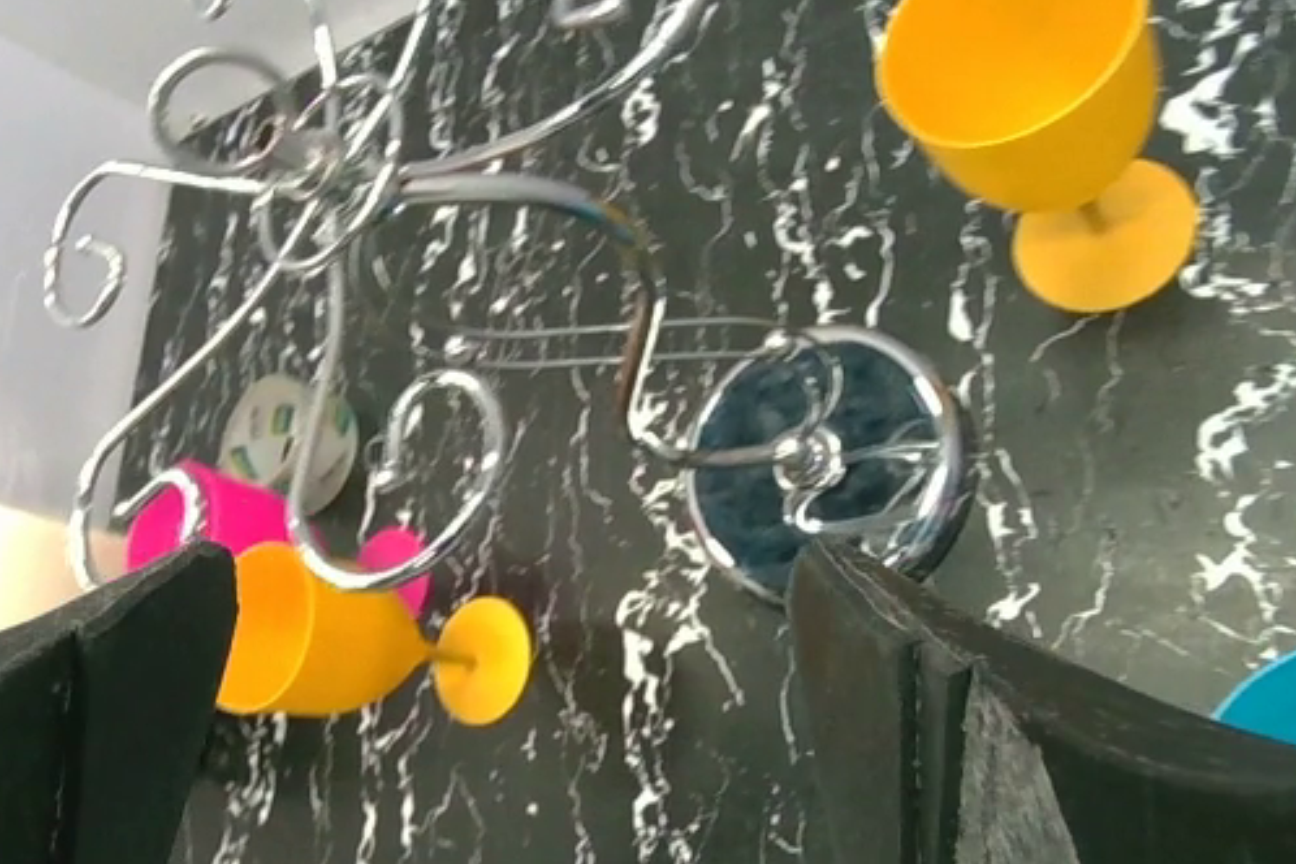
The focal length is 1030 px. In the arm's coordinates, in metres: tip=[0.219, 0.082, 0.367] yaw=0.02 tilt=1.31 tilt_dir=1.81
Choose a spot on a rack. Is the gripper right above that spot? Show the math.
Rack: pixel (331, 199)
Where the gripper would land: (1082, 719)
Offset right in the image ≈ -0.091 m
Offset up in the image ≈ 0.117 m
Image right, in the arm's axes = (cos(yaw), sin(yaw)) = (cos(0.02), sin(0.02)) = (1.000, 0.020)
Image up, in the arm's axes = (-sin(yaw), cos(yaw)) = (-0.020, 1.000)
Move = offset right × image right + offset up × image up = -0.091 × (1.000, 0.020) + 0.117 × (-0.020, 1.000) = (-0.093, 0.115) m
Goal = tip + move = (0.219, 0.082) + (-0.093, 0.115) = (0.126, 0.197) m
Length of the move = √((-0.093)² + 0.115²) = 0.148 m
Lined up (within 0.02 m)? 0.148 ≥ 0.02, so no
